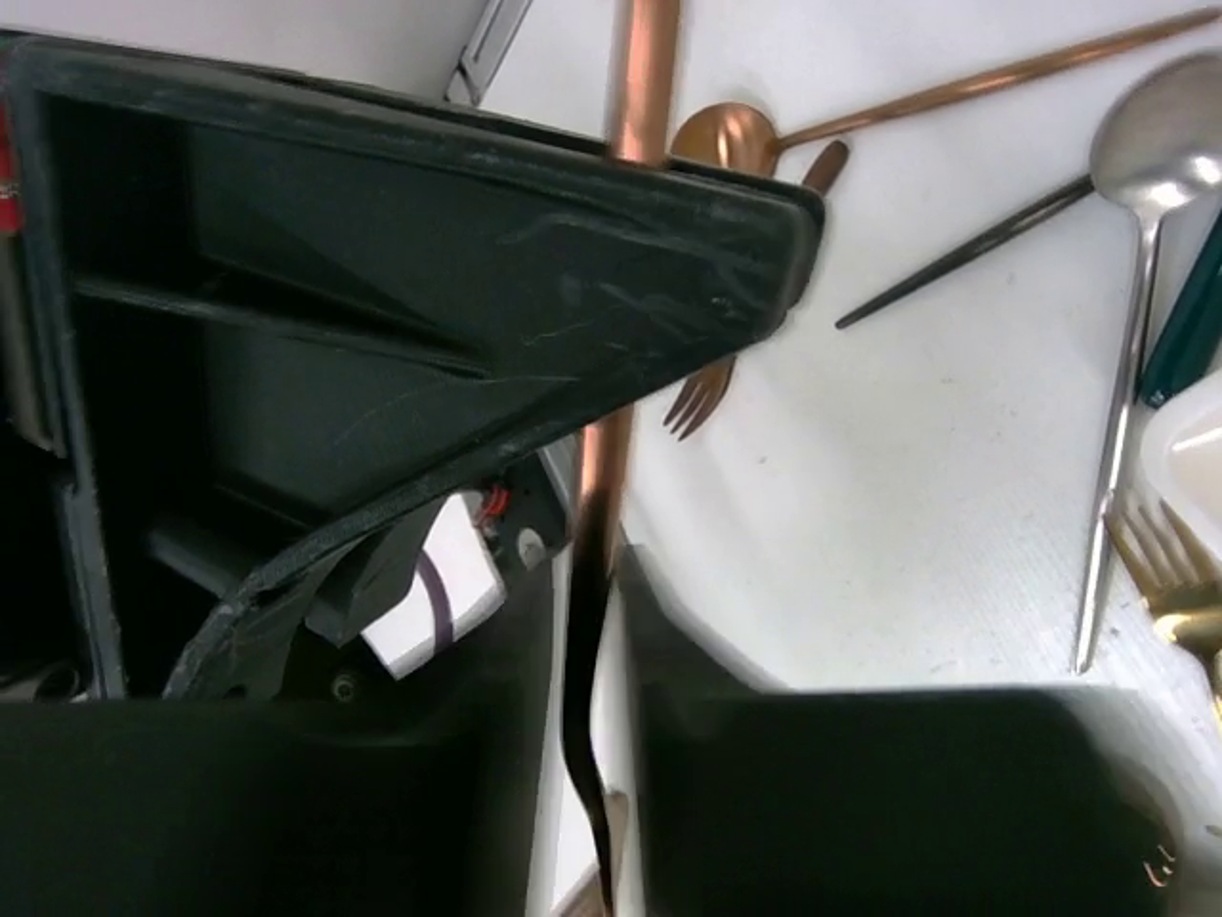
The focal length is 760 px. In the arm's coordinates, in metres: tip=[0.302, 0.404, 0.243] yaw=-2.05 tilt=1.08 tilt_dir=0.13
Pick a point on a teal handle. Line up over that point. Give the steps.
Teal handle: pixel (1186, 348)
Where the gripper would land: (588, 561)
Error right in the picture ~ 0.060 m
Error up in the picture ~ 0.047 m
Picture right, in the arm's axes = (cos(yaw), sin(yaw)) = (cos(-2.05), sin(-2.05)) = (-0.461, -0.887)
Picture up, in the arm's axes = (-sin(yaw), cos(yaw)) = (0.887, -0.461)
Move = error right * picture right + error up * picture up = 0.060 * (-0.461, -0.887) + 0.047 * (0.887, -0.461) = (0.014, -0.075) m
Goal = tip + move = (0.302, 0.404) + (0.014, -0.075) = (0.316, 0.329) m
Distance to move = sqrt(0.014**2 + (-0.075)**2) = 0.076 m
Lined up to begin with (within 0.02 m)? 0.076 >= 0.02, so no
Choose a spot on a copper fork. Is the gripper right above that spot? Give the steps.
Copper fork: pixel (701, 392)
Where the gripper would land: (588, 561)
Error right in the picture ~ -0.152 m (measured in the arm's xy plane; from this camera angle, the point appears right of the landing spot)
Error up in the picture ~ 0.039 m
Picture right, in the arm's axes = (cos(yaw), sin(yaw)) = (cos(-2.05), sin(-2.05)) = (-0.461, -0.887)
Picture up, in the arm's axes = (-sin(yaw), cos(yaw)) = (0.887, -0.461)
Move = error right * picture right + error up * picture up = -0.152 * (-0.461, -0.887) + 0.039 * (0.887, -0.461) = (0.105, 0.117) m
Goal = tip + move = (0.302, 0.404) + (0.105, 0.117) = (0.407, 0.521) m
Distance to move = sqrt(0.105**2 + 0.117**2) = 0.157 m
Lined up (within 0.02 m)? 0.157 >= 0.02, so no
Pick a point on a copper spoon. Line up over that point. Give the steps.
Copper spoon: pixel (732, 128)
Where the gripper would land: (588, 561)
Error right in the picture ~ -0.112 m (measured in the arm's xy plane; from this camera angle, the point appears right of the landing spot)
Error up in the picture ~ 0.159 m
Picture right, in the arm's axes = (cos(yaw), sin(yaw)) = (cos(-2.05), sin(-2.05)) = (-0.461, -0.887)
Picture up, in the arm's axes = (-sin(yaw), cos(yaw)) = (0.887, -0.461)
Move = error right * picture right + error up * picture up = -0.112 * (-0.461, -0.887) + 0.159 * (0.887, -0.461) = (0.193, 0.026) m
Goal = tip + move = (0.302, 0.404) + (0.193, 0.026) = (0.495, 0.430) m
Distance to move = sqrt(0.193**2 + 0.026**2) = 0.195 m
Lined up to begin with (within 0.02 m)? 0.195 >= 0.02, so no
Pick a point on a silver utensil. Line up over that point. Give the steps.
Silver utensil: pixel (1156, 151)
Where the gripper would land: (588, 561)
Error right in the picture ~ 0.053 m
Error up in the picture ~ 0.109 m
Picture right, in the arm's axes = (cos(yaw), sin(yaw)) = (cos(-2.05), sin(-2.05)) = (-0.461, -0.887)
Picture up, in the arm's axes = (-sin(yaw), cos(yaw)) = (0.887, -0.461)
Move = error right * picture right + error up * picture up = 0.053 * (-0.461, -0.887) + 0.109 * (0.887, -0.461) = (0.072, -0.097) m
Goal = tip + move = (0.302, 0.404) + (0.072, -0.097) = (0.374, 0.307) m
Distance to move = sqrt(0.072**2 + (-0.097)**2) = 0.121 m
Lined up to begin with (within 0.02 m)? 0.121 >= 0.02, so no
